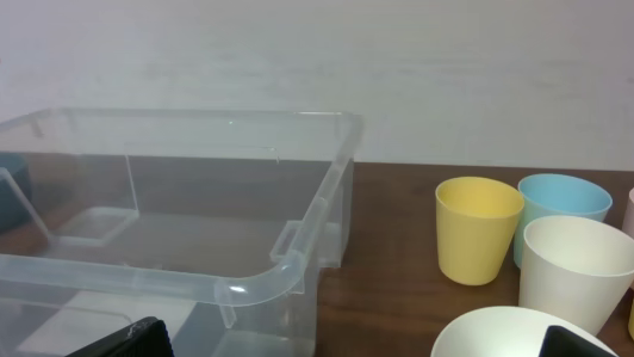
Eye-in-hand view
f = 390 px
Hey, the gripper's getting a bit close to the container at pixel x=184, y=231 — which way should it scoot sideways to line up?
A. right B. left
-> B
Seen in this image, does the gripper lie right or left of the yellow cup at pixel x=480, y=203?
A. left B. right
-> A
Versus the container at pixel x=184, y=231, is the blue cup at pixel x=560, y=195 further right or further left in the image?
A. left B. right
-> B
